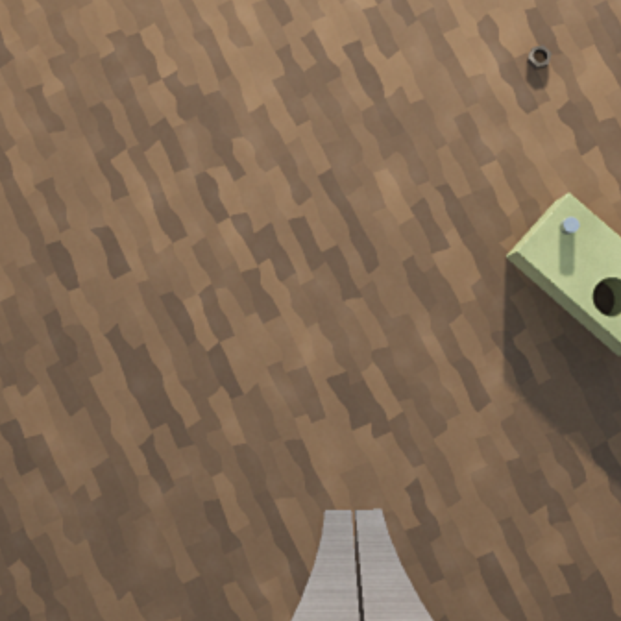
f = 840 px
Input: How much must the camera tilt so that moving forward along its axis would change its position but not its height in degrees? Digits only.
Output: 87
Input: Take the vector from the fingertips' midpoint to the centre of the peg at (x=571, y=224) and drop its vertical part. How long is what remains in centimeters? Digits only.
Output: 16.4
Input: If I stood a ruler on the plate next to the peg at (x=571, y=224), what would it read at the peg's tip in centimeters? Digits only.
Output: 1.0
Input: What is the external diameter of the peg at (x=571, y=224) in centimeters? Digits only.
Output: 0.9
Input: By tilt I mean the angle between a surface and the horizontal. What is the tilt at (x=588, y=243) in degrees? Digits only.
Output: 0
